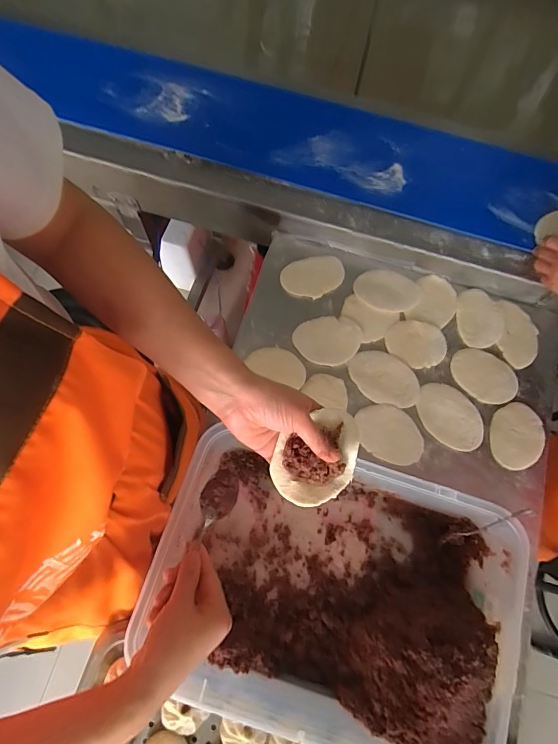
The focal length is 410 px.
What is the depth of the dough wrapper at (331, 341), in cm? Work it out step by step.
Edges: (291, 341), (361, 341)
Physical span ≈ 10.9 cm
Span in the image = 361 - 291 = 70 px
Depth = focal length * physical span / span in the image = 410 * 10.9 / 70 = 63.8 cm
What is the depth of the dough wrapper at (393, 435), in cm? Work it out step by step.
Edges: (359, 438), (423, 438)
Physical span ≈ 9.4 cm
Span in the image = 423 - 359 = 64 px
Depth = focal length * physical span / span in the image = 410 * 9.4 / 64 = 60.2 cm
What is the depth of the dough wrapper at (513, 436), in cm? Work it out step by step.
Edges: (517, 401), (517, 471)
Physical span ≈ 10.3 cm
Span in the image = 471 - 401 = 70 px
Depth = focal length * physical span / span in the image = 410 * 10.3 / 70 = 60.3 cm
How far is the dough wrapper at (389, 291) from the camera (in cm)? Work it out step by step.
Edges: (353, 284), (418, 299)
Physical span ≈ 11.0 cm
Span in the image = sqrt((418 - 353)^2 + (299 - 284)^2) = 67 px
Depth = focal length * physical span / span in the image = 410 * 11.0 / 67 = 67.3 cm
